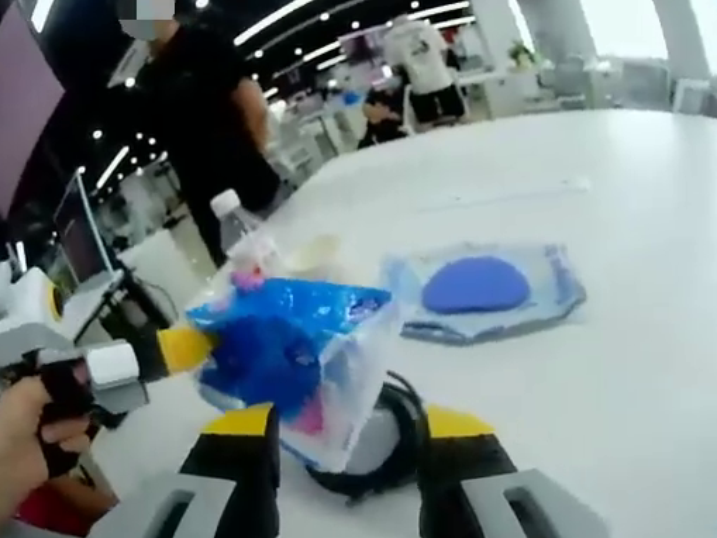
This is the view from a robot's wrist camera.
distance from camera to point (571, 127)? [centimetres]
58.9 centimetres
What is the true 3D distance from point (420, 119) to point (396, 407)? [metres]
2.694 metres
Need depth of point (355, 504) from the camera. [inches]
6.4 inches
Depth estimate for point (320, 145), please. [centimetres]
353.9 centimetres
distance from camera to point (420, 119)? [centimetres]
241.4 centimetres
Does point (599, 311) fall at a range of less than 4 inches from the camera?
No
